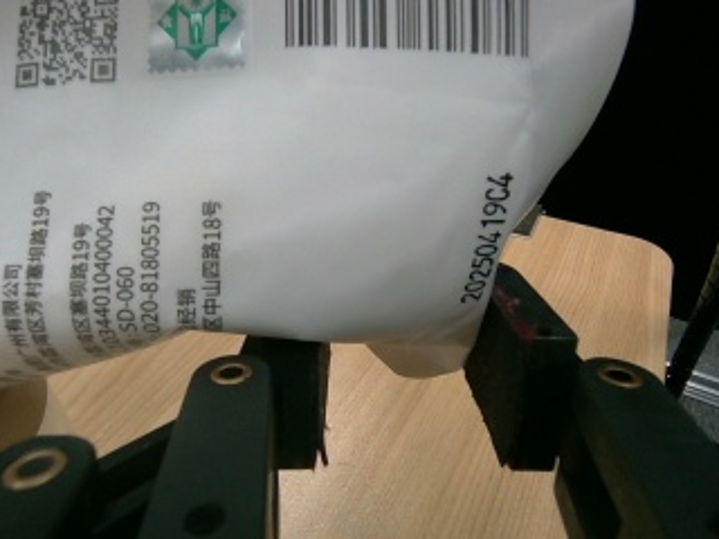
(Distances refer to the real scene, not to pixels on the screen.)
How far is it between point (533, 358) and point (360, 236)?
0.032 m

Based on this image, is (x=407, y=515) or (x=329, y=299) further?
(x=407, y=515)

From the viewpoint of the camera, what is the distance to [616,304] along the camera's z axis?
26.7 centimetres

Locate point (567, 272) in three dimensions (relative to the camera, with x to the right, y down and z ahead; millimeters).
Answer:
(123, 2, 290)

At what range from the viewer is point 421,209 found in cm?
6.3

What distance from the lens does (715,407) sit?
105.5 cm

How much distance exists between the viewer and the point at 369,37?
0.061 metres

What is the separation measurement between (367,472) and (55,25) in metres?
0.170

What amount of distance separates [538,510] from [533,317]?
0.421 ft

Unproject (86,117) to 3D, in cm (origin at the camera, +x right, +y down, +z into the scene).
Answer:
(-3.3, -1.8, 5.8)

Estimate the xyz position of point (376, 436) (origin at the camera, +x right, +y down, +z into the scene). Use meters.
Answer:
(0.007, 0.068, 0.197)

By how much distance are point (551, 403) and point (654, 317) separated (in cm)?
22.3

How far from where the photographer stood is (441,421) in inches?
8.01

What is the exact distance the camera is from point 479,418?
0.204 meters

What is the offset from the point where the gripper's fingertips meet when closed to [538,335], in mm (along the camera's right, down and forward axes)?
(19, 2, -41)

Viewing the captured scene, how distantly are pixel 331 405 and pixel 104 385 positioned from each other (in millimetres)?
104

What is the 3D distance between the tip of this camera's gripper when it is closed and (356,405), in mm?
109

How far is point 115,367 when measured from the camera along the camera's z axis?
226 millimetres

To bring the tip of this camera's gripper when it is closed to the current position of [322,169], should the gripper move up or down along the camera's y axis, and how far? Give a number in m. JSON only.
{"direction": "up", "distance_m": 0.020}

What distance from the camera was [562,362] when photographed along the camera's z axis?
72 millimetres

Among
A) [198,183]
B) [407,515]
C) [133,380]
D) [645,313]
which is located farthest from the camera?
[645,313]

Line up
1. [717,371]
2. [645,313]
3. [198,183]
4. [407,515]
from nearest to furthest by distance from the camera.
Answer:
[198,183] → [407,515] → [645,313] → [717,371]

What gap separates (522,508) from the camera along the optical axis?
173 millimetres

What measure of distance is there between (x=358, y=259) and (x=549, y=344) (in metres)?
0.032

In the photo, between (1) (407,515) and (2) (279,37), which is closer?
(2) (279,37)

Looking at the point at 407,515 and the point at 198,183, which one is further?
the point at 407,515

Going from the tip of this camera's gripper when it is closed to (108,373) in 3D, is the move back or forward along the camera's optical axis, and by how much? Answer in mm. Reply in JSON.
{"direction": "forward", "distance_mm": 109}
